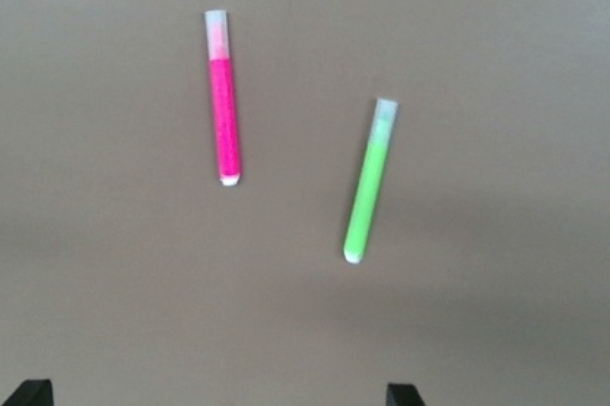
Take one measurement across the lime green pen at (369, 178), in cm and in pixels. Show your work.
Physical size ≈ 13.1 cm
Edge pixels: (351, 261), (388, 99)
Apparent size = √((388 - 351)² + (261 - 99)²) = 166 px
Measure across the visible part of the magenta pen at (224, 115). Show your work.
Physical size ≈ 13.3 cm
Edge pixels: (215, 10), (231, 186)
Apparent size = √((231 - 215)² + (186 - 10)²) = 177 px
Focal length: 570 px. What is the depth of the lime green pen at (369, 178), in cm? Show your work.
Distance = focal length · physical size / apparent size = 570 · 13.1 / 166 = 45.0 cm
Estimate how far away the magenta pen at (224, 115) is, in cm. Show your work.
Distance = focal length · physical size / apparent size = 570 · 13.3 / 177 = 42.8 cm
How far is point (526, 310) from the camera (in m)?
0.467
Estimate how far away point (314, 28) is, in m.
0.419
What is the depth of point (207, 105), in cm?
43.7
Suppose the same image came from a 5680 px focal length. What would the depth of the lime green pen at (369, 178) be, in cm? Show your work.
Distance = focal length · physical size / apparent size = 5680 · 13.1 / 166 = 448.2 cm
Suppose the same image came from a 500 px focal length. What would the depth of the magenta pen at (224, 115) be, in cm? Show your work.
Distance = focal length · physical size / apparent size = 500 · 13.3 / 177 = 37.6 cm
